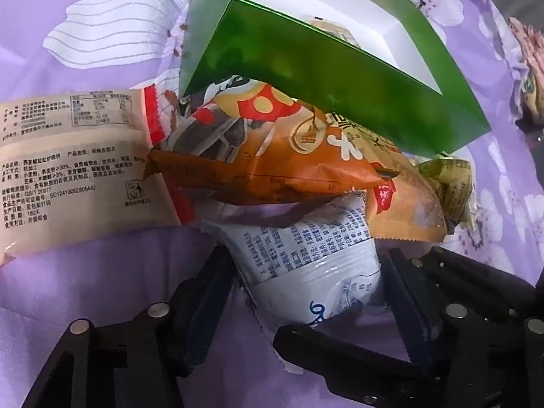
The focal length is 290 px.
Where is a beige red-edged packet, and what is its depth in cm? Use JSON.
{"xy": [68, 164], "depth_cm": 8.1}
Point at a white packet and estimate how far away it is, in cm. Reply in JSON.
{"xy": [311, 259], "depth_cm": 9.6}
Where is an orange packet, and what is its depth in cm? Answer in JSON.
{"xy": [264, 156], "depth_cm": 9.9}
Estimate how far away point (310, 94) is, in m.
0.154
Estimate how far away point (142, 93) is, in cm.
12.5
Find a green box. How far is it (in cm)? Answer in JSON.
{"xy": [311, 74], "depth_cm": 13.8}
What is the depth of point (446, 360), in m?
0.062
